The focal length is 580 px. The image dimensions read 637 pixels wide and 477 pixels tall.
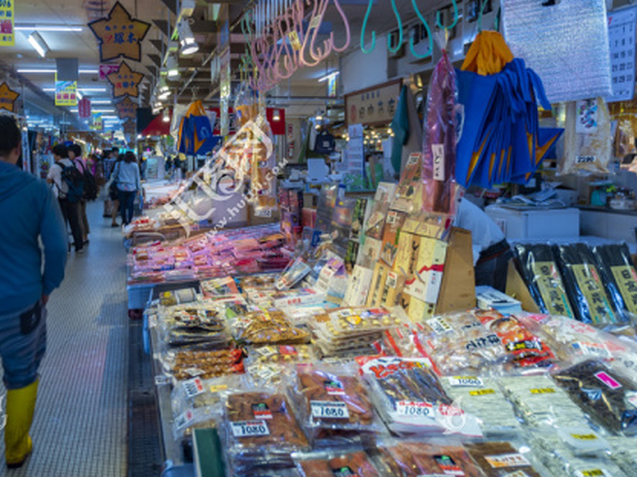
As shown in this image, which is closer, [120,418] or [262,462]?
[262,462]

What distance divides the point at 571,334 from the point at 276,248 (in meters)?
2.60

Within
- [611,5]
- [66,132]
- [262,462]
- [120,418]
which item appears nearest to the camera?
[262,462]

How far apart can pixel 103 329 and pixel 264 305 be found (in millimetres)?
3130

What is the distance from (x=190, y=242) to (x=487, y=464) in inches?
163

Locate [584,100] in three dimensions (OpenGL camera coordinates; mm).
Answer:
(1429, 791, -3428)

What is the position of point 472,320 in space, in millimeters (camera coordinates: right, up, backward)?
(570, -303, -2432)

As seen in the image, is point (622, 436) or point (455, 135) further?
point (455, 135)

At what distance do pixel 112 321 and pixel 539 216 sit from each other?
413 cm

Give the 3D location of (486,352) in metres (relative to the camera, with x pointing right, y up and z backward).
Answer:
(0.57, -0.39, -2.24)

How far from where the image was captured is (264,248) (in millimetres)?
4692

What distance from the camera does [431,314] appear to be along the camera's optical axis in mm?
2585

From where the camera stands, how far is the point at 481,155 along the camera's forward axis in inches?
106

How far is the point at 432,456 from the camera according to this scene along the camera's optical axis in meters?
1.61

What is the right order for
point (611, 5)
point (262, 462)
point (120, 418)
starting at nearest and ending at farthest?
1. point (262, 462)
2. point (120, 418)
3. point (611, 5)

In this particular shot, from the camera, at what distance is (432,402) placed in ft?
6.10

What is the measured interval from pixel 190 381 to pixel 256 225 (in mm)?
3648

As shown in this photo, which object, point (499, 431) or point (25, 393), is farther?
point (25, 393)

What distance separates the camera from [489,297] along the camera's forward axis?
8.98 feet

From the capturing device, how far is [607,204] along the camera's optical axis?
507 cm

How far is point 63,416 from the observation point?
12.4ft

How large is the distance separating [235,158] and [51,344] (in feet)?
8.21

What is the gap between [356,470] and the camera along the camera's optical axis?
156cm
